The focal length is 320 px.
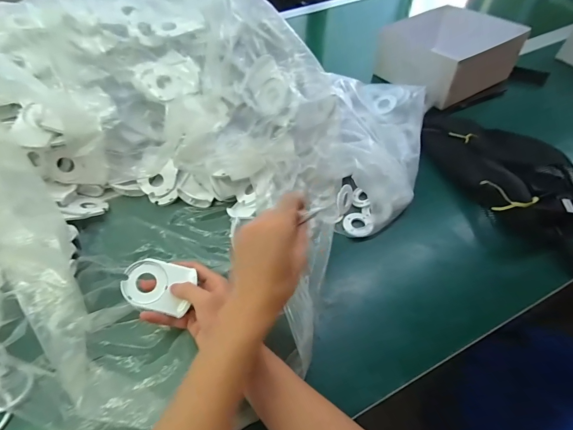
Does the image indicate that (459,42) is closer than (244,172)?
No

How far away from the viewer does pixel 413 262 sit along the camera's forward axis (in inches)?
18.49

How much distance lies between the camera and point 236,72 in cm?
52.8

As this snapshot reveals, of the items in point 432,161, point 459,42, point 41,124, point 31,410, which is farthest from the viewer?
point 459,42

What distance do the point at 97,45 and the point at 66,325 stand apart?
393mm

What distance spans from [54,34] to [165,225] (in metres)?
0.32

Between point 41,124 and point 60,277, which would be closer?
point 60,277

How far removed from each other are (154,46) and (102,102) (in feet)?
0.39

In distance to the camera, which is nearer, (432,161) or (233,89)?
(233,89)

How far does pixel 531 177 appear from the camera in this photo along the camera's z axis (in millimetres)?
499

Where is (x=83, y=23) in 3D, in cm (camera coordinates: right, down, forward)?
(-30.2, -28.4, 48.5)

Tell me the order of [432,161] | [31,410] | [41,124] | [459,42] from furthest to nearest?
[459,42] → [432,161] → [41,124] → [31,410]

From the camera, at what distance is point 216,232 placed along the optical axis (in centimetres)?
48.7

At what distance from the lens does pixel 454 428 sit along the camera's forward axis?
0.85m

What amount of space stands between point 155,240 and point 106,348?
0.16 meters

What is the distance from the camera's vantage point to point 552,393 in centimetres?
83.8

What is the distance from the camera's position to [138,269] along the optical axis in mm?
373

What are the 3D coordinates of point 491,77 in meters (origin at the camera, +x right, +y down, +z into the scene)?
(0.405, -0.270, 0.653)

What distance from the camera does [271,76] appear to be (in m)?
0.49

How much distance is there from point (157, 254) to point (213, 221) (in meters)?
0.10

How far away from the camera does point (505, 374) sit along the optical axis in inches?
34.34

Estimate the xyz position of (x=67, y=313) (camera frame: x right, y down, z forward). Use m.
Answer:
(-0.254, 0.114, 0.358)

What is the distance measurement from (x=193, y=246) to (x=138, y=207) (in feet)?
0.41
